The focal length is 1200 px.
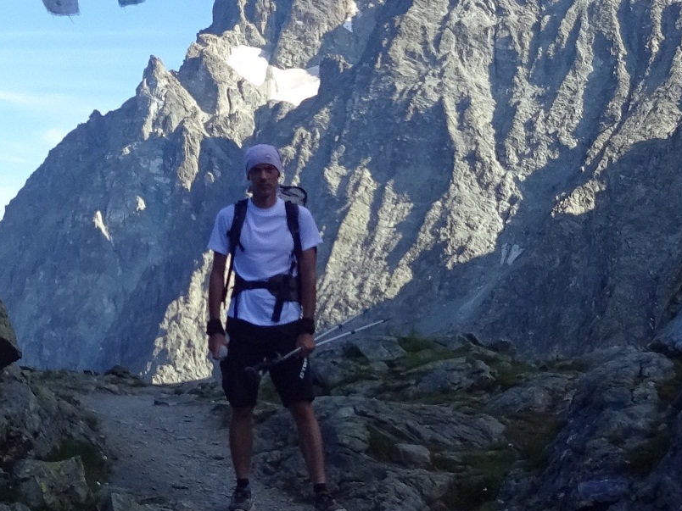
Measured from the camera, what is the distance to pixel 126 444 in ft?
46.6

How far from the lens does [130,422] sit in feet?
55.5

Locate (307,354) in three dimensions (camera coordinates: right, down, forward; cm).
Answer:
(-29, 85, 1046)

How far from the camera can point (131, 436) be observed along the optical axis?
598 inches

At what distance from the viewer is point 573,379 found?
56.7 ft

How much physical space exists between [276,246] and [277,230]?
138mm

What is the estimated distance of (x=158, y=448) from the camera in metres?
14.7

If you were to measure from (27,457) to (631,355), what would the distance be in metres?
6.11

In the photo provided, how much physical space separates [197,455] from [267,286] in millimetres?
5019

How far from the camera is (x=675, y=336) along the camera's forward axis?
12465 mm

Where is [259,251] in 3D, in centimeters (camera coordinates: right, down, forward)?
(-69, -4, 1023)

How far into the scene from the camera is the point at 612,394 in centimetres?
1129

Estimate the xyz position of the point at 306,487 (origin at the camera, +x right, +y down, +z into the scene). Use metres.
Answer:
(-0.35, 2.36, 12.40)

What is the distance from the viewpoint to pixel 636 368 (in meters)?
11.7

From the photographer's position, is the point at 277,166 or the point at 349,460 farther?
the point at 349,460

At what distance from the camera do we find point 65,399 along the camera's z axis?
15060 mm

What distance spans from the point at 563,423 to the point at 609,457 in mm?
1971

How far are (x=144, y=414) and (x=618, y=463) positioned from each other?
9841 millimetres

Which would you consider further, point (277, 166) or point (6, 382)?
point (6, 382)

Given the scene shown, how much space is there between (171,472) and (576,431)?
4498 mm
